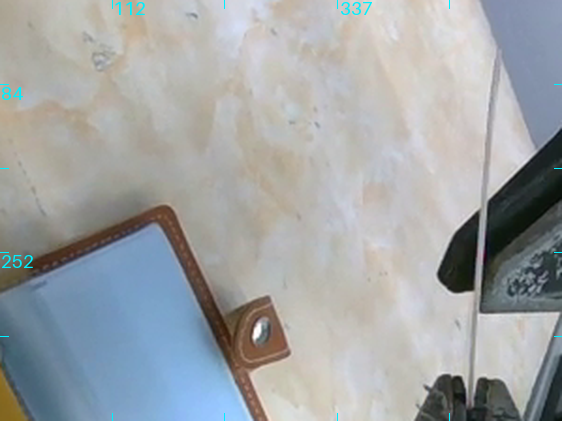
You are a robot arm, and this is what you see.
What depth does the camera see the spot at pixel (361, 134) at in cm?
approximately 40.8 centimetres
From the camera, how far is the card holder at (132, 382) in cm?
approximately 22.8 centimetres
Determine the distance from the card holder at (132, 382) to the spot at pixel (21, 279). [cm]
approximately 3.8 centimetres
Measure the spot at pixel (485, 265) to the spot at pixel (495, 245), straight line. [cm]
approximately 0.6 centimetres
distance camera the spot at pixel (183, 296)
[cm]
approximately 25.5 centimetres
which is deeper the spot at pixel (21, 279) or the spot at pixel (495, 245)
the spot at pixel (21, 279)
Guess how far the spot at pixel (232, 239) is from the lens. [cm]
approximately 30.0 centimetres
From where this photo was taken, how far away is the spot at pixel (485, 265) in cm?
approximately 16.6 centimetres
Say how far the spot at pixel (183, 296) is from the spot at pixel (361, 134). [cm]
approximately 17.9 centimetres
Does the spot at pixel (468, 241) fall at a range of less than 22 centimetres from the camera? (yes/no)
yes
